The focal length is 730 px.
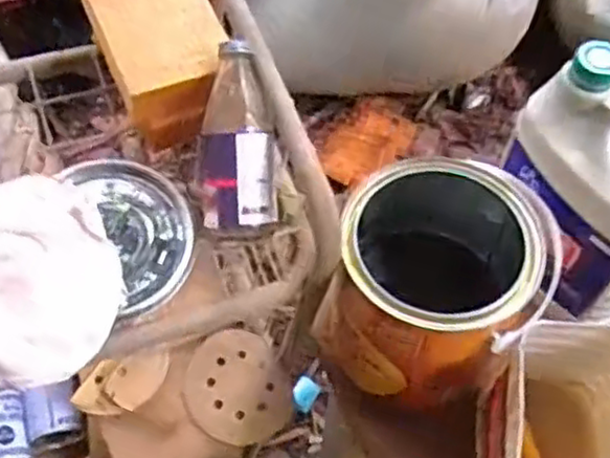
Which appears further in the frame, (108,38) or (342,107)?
(342,107)

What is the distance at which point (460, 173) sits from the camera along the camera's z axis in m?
0.665

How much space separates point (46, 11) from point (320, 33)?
69.6 centimetres

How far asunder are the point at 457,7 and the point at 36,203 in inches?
56.80

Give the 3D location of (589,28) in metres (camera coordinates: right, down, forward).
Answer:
(0.712, -0.503, 1.897)

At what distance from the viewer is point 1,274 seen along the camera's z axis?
0.584 m

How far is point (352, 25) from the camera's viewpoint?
1878mm

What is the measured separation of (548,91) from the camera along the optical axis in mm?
679

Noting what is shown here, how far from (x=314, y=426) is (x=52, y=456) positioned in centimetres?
78.2

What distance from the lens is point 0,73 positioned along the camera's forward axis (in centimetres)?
71.6

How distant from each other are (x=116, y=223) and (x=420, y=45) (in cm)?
139.5

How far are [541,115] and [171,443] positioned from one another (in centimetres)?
48.4

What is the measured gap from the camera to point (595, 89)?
0.638 meters

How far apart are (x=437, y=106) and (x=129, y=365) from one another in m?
1.374

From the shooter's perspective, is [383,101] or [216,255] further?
[383,101]

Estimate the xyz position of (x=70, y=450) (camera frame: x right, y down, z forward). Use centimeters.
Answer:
(-27.2, 25.6, 82.9)

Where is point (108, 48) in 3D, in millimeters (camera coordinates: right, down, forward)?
(-186, -171, 676)

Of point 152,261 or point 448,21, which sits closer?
point 152,261

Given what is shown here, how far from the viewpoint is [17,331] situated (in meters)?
0.569

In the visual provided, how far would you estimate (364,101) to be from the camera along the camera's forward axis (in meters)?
1.944

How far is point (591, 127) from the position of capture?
25.75 inches

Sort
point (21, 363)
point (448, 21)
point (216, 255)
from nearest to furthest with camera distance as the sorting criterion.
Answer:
point (21, 363) < point (216, 255) < point (448, 21)

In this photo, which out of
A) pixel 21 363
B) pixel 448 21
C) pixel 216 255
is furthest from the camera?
pixel 448 21
